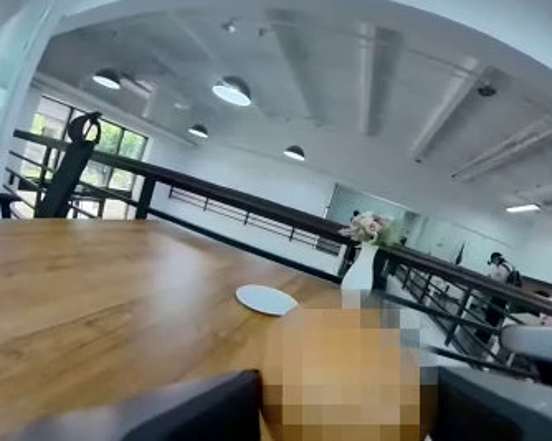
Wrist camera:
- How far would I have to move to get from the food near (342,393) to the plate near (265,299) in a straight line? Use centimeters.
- 52.3 centimeters
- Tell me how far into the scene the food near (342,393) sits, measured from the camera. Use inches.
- 3.3 inches
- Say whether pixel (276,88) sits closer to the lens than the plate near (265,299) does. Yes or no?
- No
